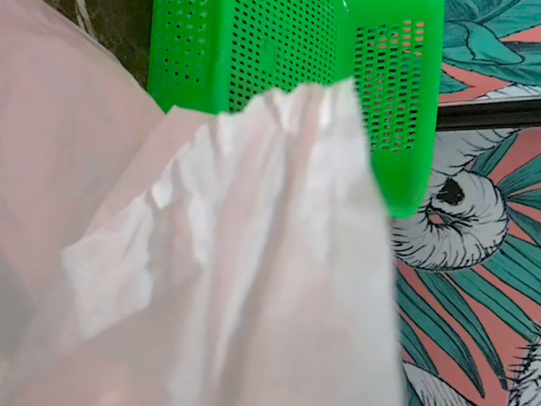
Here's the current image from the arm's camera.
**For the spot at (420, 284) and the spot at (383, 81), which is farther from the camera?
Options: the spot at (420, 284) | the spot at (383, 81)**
the spot at (420, 284)

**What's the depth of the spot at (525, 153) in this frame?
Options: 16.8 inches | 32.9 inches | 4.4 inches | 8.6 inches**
32.9 inches

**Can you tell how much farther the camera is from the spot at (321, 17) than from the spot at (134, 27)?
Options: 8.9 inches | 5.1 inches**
8.9 inches

